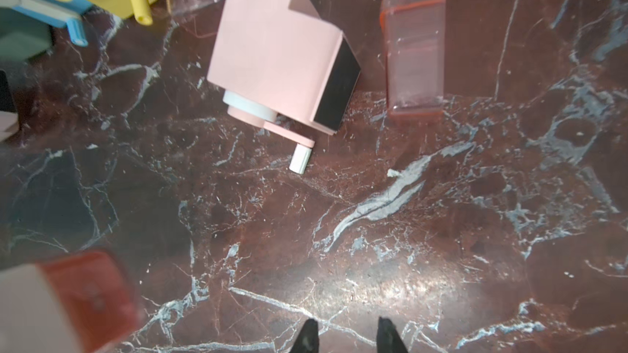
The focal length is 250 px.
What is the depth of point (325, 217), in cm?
19.4
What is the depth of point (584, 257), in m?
0.154
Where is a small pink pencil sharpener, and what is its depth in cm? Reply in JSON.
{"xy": [284, 66], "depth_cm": 13.7}
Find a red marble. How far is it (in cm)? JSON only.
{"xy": [507, 225], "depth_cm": 16.4}
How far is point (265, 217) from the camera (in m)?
0.207
